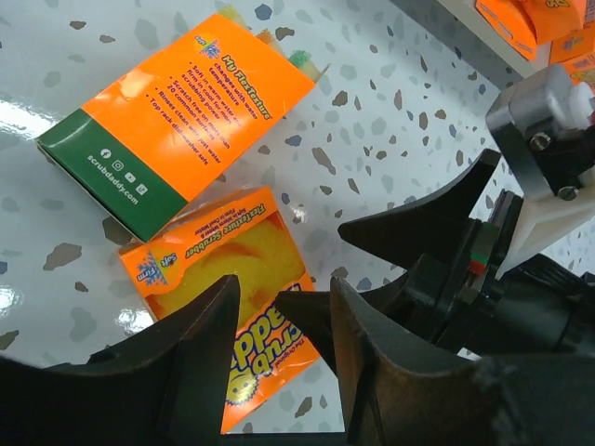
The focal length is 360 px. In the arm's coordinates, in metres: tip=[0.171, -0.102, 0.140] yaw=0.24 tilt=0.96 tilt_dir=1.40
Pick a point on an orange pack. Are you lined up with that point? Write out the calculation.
Orange pack: pixel (145, 146)
Where the gripper would land if it went straight down: (214, 265)
Offset right in the image ≈ -0.045 m
Offset up in the image ≈ 0.064 m
Image right, in the arm's axes = (cos(yaw), sin(yaw)) = (cos(0.24), sin(0.24)) = (0.971, 0.238)
Image up, in the arm's axes = (-sin(yaw), cos(yaw)) = (-0.238, 0.971)
Move = offset right × image right + offset up × image up = -0.045 × (0.971, 0.238) + 0.064 × (-0.238, 0.971) = (-0.059, 0.051) m
Goal = tip + move = (0.171, -0.102) + (-0.059, 0.051) = (0.112, -0.051) m
Distance to move = √((-0.059)² + 0.051²) = 0.078 m
Lined up (within 0.02 m)? 0.078 ≥ 0.02, so no
